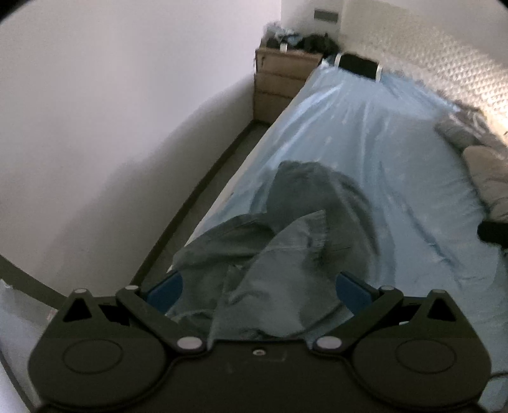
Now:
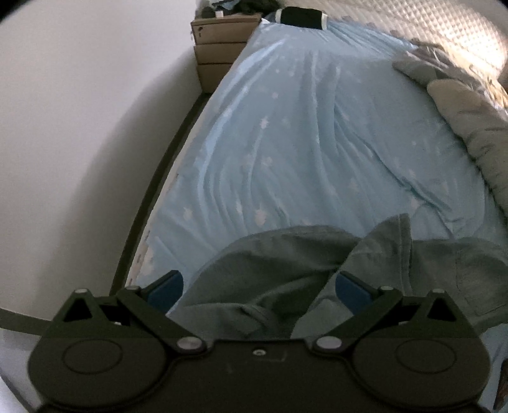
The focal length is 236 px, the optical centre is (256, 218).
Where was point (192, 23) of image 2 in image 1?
[257, 51]
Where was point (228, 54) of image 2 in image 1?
[285, 87]
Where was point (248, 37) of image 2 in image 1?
[307, 75]
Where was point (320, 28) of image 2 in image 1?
[374, 79]
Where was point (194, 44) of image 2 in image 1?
[255, 72]
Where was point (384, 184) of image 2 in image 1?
[411, 236]
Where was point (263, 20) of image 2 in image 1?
[322, 61]
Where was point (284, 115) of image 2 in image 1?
[335, 160]
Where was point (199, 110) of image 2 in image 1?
[247, 135]
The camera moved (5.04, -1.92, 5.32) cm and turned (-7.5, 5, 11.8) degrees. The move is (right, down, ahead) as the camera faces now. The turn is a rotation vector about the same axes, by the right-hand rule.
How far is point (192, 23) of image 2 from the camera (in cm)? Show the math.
Match in image 1: (257, 51)
Lens distortion: too large to triangulate
Estimated depth ≈ 98.8 cm
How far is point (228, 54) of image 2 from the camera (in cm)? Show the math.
Match in image 1: (285, 87)
Lens distortion: too large to triangulate
Estimated depth ≈ 116.0 cm
